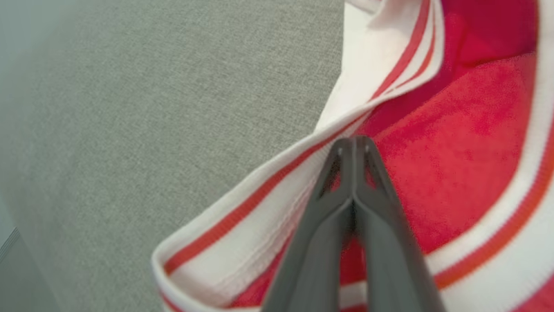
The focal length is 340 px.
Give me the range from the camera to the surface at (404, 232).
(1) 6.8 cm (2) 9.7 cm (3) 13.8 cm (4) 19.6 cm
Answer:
1
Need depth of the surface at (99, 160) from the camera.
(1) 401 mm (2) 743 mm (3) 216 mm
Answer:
3
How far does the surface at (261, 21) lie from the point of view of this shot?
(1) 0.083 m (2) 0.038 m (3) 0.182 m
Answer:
3
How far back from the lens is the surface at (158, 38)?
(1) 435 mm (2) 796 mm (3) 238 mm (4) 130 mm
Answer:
3
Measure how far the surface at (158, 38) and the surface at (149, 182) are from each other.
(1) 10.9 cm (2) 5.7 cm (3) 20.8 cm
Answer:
1
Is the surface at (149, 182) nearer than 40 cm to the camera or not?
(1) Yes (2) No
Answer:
1
